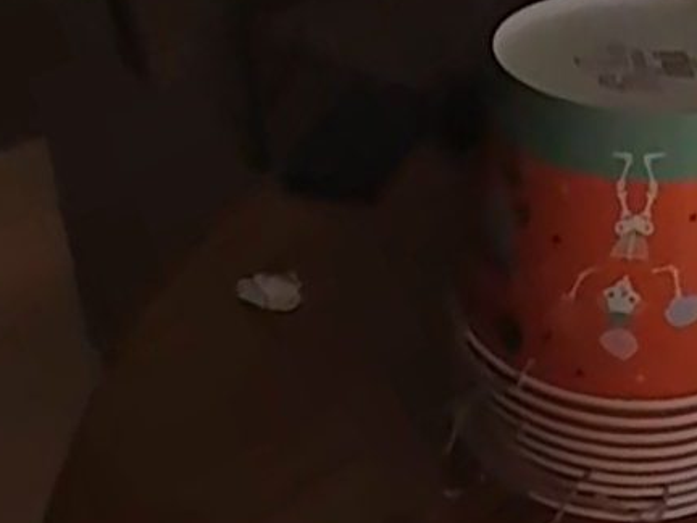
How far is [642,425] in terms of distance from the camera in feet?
1.58

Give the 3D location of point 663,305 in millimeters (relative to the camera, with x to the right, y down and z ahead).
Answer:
(132, 19, 447)

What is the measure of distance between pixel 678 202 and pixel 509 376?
113 mm

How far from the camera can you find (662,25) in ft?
1.56

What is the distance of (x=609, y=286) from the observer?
1.455ft

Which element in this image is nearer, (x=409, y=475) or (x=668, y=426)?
(x=668, y=426)

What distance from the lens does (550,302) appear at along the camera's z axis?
459mm

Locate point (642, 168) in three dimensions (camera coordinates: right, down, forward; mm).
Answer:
(115, -36, 417)

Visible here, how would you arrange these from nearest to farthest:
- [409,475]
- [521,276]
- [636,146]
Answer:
[636,146]
[521,276]
[409,475]

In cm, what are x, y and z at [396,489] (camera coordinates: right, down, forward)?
(2.4, 11.2, 53.3)

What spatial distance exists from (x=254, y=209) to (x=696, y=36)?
43.2 cm

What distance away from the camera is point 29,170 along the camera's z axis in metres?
0.78

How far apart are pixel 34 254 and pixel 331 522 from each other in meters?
0.40

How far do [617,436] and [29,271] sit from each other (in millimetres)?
509

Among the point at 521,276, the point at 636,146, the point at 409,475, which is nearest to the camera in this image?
the point at 636,146

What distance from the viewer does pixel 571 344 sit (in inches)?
18.27

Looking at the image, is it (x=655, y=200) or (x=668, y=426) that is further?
(x=668, y=426)

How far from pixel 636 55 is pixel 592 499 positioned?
20.3 centimetres

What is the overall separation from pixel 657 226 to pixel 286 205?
1.374ft

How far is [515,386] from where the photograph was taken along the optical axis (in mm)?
485

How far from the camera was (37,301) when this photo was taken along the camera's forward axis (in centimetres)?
85.1

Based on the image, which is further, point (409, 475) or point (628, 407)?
point (409, 475)

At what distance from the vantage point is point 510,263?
0.47 meters
